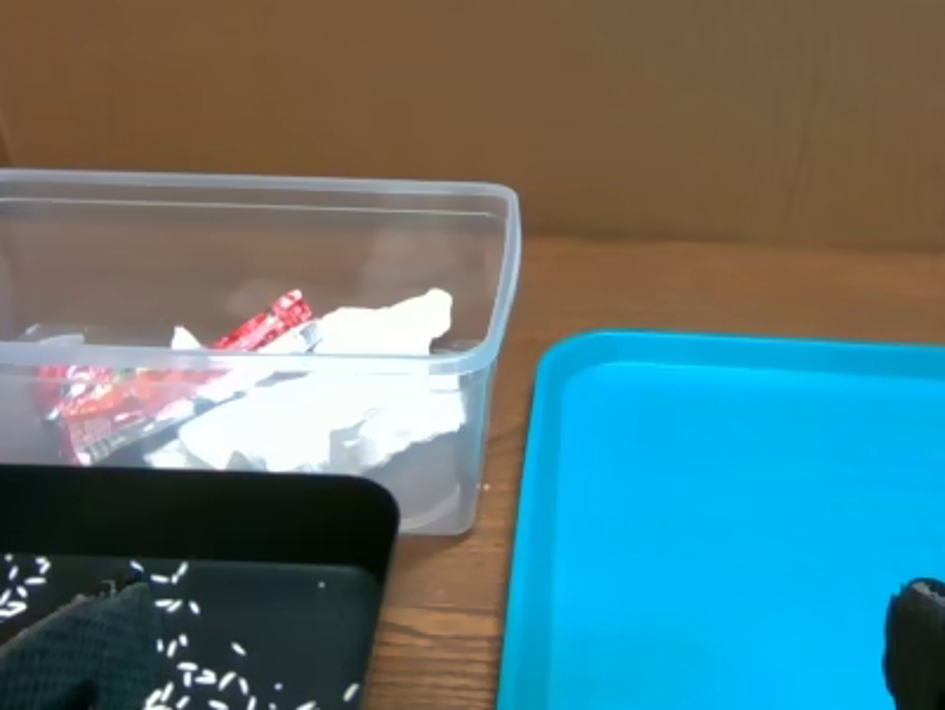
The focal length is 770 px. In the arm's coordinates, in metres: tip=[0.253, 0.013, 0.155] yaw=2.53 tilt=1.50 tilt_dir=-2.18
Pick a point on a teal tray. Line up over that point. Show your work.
Teal tray: at (767, 477)
Going straight down, the gripper lands: below the image
Offset right in the image ≈ 0.119 m
Offset up in the image ≈ 0.218 m
Image right, in the arm's axes = (cos(yaw), sin(yaw)) = (cos(2.53), sin(2.53)) = (-0.819, 0.574)
Image up, in the arm's axes = (-sin(yaw), cos(yaw)) = (-0.574, -0.819)
Move = offset right × image right + offset up × image up = 0.119 × (-0.819, 0.574) + 0.218 × (-0.574, -0.819) = (-0.223, -0.110) m
New position = tip + move = (0.253, 0.013) + (-0.223, -0.110) = (0.030, -0.097) m
Distance to move = √((-0.223)² + (-0.110)²) = 0.249 m
Lined up already (within 0.02 m)? 0.249 ≥ 0.02, so no
